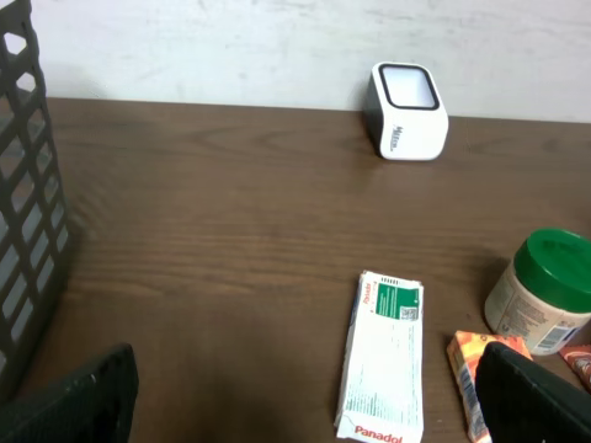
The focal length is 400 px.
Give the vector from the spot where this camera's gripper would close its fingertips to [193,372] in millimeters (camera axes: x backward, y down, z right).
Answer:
(-189, 73, -74)

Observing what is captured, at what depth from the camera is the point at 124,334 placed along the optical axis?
0.991ft

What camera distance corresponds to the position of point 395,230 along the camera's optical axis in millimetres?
420

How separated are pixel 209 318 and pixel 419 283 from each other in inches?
6.88

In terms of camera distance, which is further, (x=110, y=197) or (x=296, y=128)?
(x=296, y=128)

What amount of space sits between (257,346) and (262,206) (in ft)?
0.553

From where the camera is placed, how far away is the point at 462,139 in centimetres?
59.3

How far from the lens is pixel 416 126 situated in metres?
0.495

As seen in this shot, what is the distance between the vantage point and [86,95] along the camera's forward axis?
0.579 m

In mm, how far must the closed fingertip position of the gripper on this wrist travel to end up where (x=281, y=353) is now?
216

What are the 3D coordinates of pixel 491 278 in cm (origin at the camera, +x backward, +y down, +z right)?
(-37.8, 5.5, 18.9)

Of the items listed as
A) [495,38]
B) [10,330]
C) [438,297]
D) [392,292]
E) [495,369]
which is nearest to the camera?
[495,369]

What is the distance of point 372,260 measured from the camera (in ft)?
1.258

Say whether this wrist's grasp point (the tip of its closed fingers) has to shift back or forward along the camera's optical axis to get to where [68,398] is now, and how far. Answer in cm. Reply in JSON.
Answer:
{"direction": "back", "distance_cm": 2.4}

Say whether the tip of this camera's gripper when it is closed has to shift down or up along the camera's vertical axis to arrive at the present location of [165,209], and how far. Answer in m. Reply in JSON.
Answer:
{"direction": "up", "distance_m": 0.046}

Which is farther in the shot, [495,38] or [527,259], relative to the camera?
[495,38]

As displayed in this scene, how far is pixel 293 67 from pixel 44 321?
450mm

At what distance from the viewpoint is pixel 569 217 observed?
0.467 meters

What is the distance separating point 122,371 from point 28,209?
0.195 meters

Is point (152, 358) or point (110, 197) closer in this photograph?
point (152, 358)

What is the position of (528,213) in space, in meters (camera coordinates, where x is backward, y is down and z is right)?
(-0.466, -0.009, 0.278)

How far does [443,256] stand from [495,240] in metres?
0.073

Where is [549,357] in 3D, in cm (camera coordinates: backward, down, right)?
(-31.6, 11.0, 20.6)

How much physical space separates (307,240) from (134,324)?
6.76 inches

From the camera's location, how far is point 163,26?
0.529 meters

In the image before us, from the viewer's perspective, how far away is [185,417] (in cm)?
26.0

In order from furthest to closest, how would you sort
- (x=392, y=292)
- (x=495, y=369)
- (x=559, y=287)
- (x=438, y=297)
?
(x=438, y=297) > (x=392, y=292) > (x=559, y=287) > (x=495, y=369)
